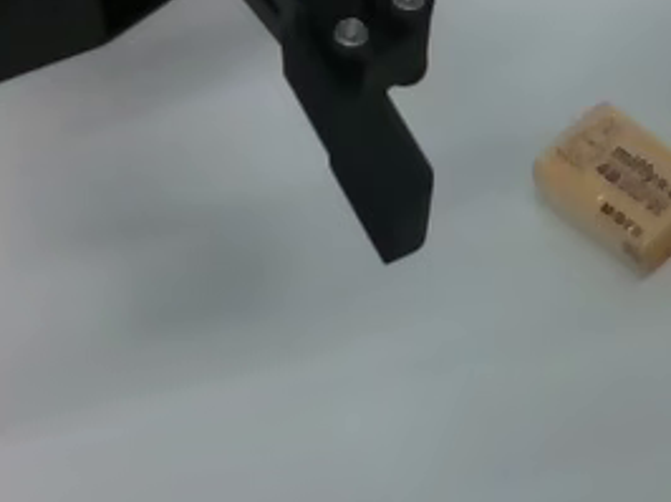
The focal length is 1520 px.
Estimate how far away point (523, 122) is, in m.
0.330
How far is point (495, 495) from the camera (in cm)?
28.8
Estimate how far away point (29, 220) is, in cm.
33.3
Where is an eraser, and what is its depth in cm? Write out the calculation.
Position in the image: (609, 175)
Edges: (591, 234), (659, 140)
Size in the image = √((659 − 591)² + (234 − 140)²) = 116 px
Actual size ≈ 2.4 cm
Depth = focal length × actual size / size in the image = 1520 × 2.4 / 116 = 31.4 cm
